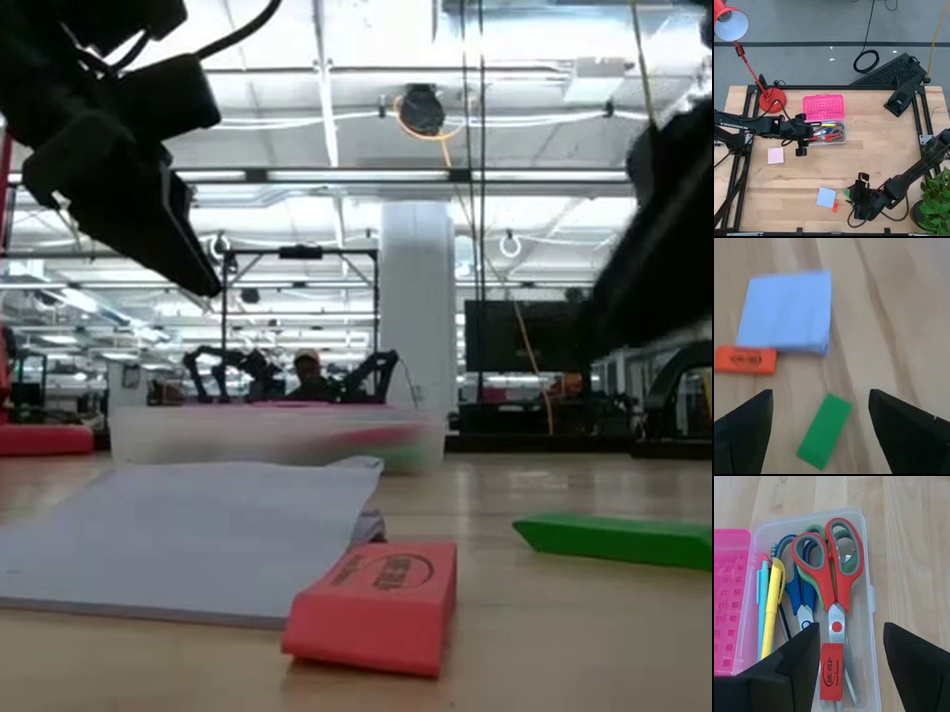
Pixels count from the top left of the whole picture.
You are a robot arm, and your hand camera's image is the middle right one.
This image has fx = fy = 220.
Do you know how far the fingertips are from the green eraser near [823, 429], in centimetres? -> 4.8cm in a straight line.
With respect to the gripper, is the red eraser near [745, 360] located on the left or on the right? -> From what I can see, left.
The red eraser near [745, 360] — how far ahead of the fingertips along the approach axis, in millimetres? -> Still 61mm.
